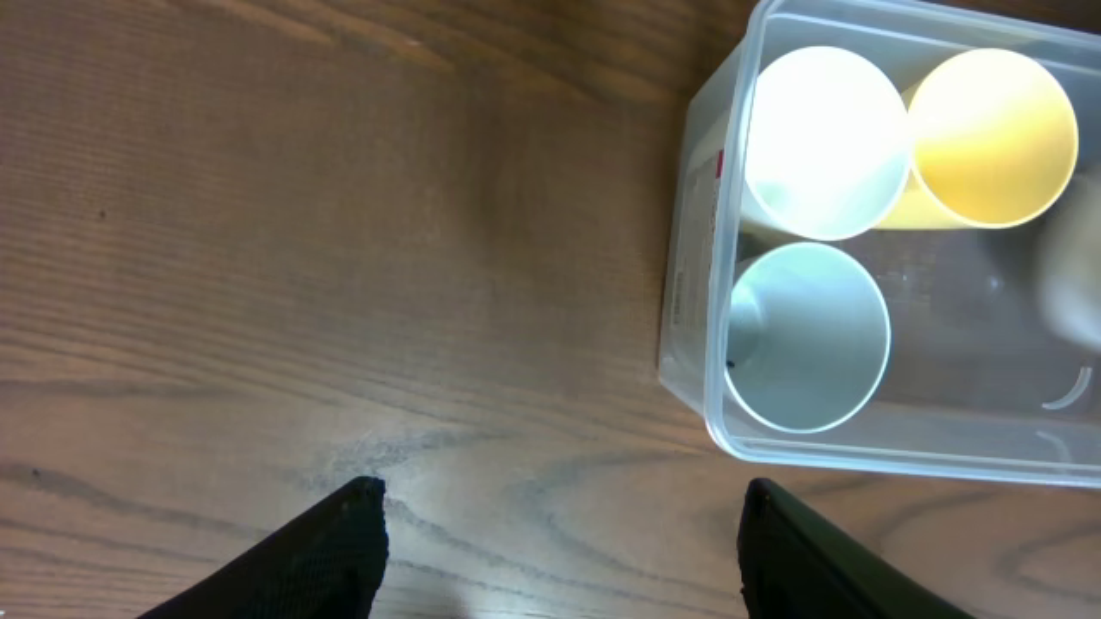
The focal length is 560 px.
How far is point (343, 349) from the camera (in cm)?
28.4
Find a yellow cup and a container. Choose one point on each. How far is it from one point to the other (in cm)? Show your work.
Yellow cup: pixel (991, 112), depth ≈ 24.8 cm
Container: pixel (984, 410), depth ≈ 33.7 cm
Gap across the image ≈ 16.4 cm
Depth gap = 33.7 - 24.8 = 8.9 cm
Total distance = √(gap across the image² + depth gap²) = √(16.4² + 8.9²) = 18.7 cm
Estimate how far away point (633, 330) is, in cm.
30.6
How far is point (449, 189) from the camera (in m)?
0.289
